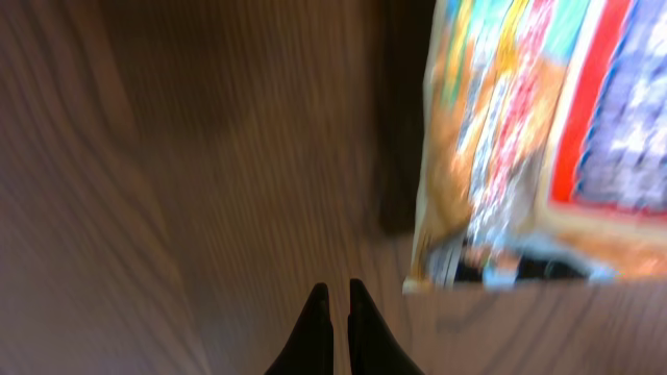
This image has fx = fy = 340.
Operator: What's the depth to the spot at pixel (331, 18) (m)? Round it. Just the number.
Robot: 0.15
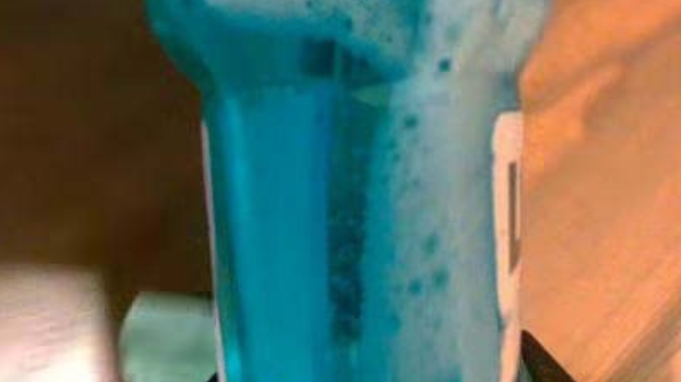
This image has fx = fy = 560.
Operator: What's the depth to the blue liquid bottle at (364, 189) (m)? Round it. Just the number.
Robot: 0.06
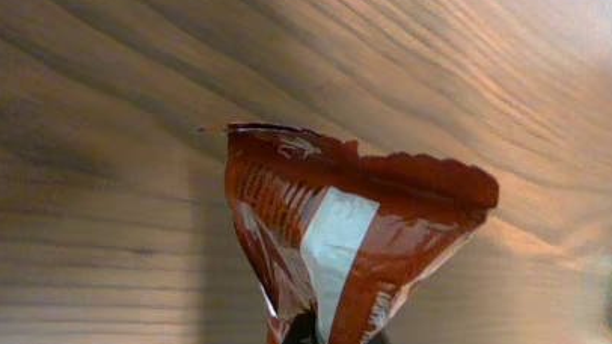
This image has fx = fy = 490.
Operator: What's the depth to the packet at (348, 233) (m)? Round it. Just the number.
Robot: 0.08
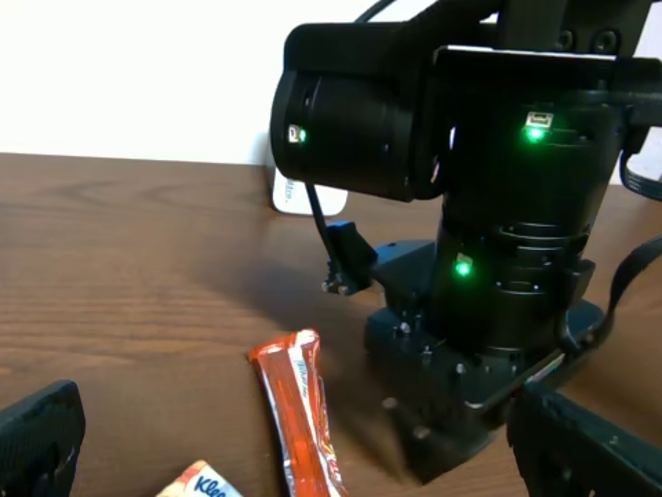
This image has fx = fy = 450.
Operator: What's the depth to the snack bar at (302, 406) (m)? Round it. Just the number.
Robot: 0.28
